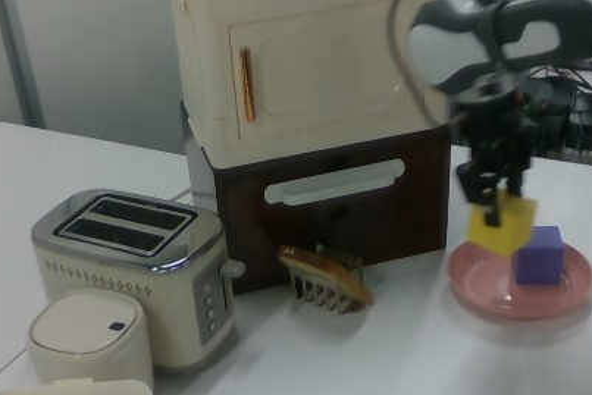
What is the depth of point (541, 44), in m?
0.81
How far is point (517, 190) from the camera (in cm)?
117.2
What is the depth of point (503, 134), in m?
1.08
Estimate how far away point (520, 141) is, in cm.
117.0
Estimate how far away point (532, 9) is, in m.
0.80
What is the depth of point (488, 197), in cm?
112.9
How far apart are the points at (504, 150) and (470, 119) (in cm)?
7.5
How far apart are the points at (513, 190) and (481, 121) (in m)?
0.14
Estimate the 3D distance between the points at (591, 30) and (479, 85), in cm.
28.8
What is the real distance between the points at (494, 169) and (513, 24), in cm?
31.8
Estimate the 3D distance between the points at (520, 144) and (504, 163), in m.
0.05
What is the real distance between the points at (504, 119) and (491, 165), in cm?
6.4
